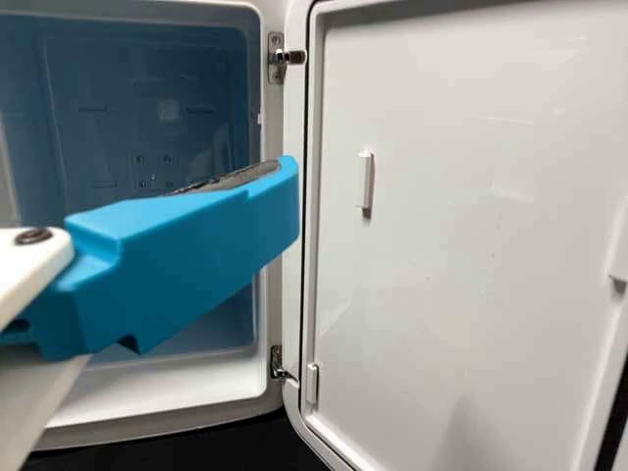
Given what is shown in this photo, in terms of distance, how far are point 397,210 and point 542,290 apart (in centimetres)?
8.9

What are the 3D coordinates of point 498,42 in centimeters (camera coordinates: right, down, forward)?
(8.5, -8.8, 19.5)

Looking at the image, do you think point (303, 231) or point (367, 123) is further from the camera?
point (303, 231)

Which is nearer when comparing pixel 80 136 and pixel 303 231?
pixel 303 231

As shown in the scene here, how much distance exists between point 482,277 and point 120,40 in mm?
441

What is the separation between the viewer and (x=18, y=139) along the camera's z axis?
390 mm

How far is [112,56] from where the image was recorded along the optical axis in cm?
46.2

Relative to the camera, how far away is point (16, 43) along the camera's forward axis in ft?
1.306

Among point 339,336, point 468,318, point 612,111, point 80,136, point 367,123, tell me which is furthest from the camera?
point 80,136

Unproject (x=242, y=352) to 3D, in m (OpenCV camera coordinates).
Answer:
(-0.073, 0.126, 0.463)

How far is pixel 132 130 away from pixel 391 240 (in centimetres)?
35.8

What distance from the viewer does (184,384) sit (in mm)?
415

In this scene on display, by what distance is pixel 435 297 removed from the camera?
0.808ft

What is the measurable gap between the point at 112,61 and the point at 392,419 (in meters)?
0.446

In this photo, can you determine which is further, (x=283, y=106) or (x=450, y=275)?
(x=283, y=106)

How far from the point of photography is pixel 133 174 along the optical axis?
0.503m

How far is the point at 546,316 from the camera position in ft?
0.653

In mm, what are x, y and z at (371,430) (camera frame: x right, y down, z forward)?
(45, 141, 312)

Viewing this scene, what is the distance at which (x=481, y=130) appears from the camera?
0.208 m

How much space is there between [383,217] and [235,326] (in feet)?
0.964

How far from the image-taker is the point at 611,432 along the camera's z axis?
7.28 inches

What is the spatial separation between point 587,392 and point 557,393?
0.013 metres

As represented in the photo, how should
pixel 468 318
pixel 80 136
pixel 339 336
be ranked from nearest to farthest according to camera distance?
pixel 468 318 < pixel 339 336 < pixel 80 136
